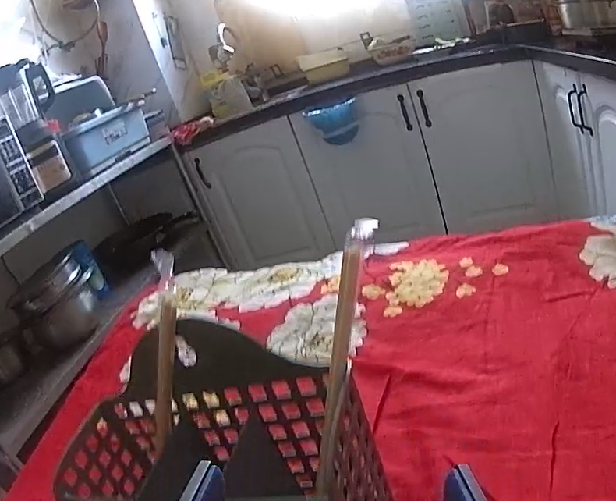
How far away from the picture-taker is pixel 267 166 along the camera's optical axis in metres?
1.683

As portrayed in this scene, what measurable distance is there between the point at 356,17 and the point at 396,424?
6.368ft

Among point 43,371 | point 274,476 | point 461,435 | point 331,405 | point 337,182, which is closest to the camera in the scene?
point 331,405

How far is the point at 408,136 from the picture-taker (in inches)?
59.93

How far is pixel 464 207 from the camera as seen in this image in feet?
5.227

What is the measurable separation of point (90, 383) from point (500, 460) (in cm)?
50.2

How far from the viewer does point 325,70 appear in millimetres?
1828

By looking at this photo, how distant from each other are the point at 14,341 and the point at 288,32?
1.618 meters

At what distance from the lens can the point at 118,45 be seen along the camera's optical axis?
181.9 centimetres

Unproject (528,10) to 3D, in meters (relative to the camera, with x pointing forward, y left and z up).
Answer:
(1.578, -0.821, 0.994)

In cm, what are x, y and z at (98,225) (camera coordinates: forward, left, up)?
(177.2, 82.1, 13.1)

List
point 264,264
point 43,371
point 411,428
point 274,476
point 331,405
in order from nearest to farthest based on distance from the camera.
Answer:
1. point 331,405
2. point 274,476
3. point 411,428
4. point 43,371
5. point 264,264

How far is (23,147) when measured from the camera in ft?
3.634

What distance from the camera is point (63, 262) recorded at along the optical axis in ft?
3.779

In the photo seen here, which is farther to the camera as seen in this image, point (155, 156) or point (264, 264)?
point (264, 264)

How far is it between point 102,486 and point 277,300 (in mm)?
313

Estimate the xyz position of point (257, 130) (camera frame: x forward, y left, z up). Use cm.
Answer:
(163.4, 17.5, 42.2)

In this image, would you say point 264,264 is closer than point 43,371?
No

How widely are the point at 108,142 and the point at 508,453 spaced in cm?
150.1

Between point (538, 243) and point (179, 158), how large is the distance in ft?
4.791

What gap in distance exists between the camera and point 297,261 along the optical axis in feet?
6.033

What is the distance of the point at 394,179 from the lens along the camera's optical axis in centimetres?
160.2

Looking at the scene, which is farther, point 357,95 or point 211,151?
point 211,151
